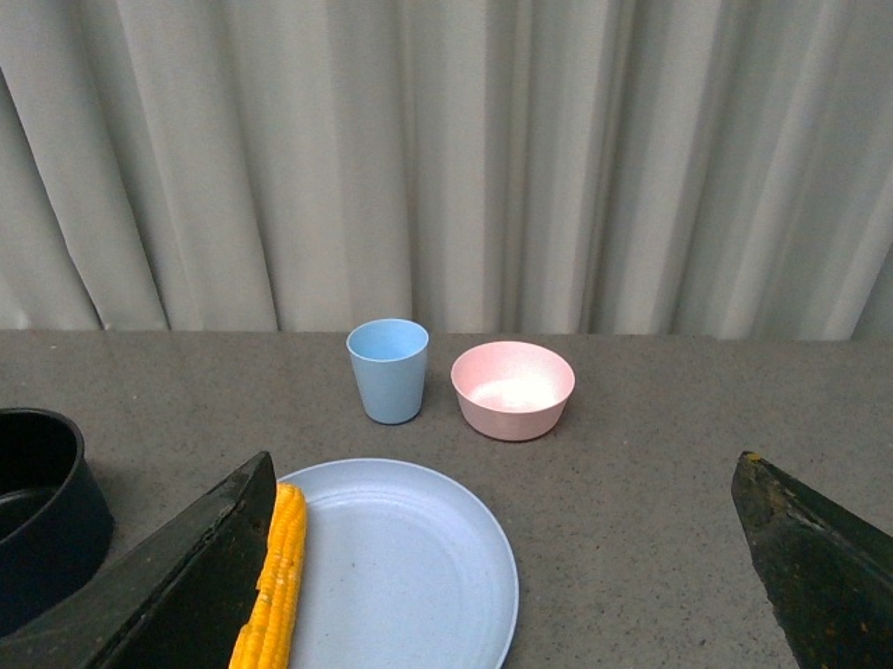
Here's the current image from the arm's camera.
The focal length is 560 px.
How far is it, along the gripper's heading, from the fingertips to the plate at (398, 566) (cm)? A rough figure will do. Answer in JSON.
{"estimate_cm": 19}
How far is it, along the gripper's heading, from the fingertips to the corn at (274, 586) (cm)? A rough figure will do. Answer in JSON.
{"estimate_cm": 15}
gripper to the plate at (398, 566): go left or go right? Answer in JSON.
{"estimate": "left"}
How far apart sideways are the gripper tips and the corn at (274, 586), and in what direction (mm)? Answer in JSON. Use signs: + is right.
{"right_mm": -116}
